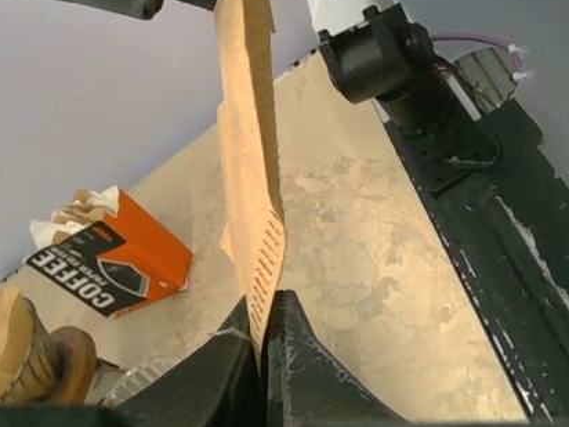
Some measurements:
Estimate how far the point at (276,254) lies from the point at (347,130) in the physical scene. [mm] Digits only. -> 589
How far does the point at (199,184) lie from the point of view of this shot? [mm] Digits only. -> 813
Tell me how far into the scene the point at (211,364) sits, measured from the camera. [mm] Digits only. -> 99
